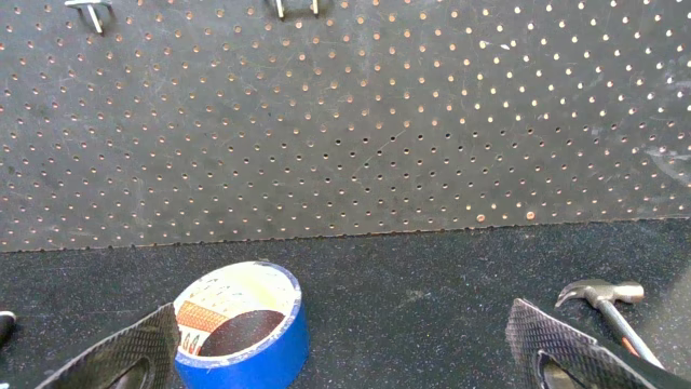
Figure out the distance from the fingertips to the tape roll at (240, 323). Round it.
21 centimetres away.
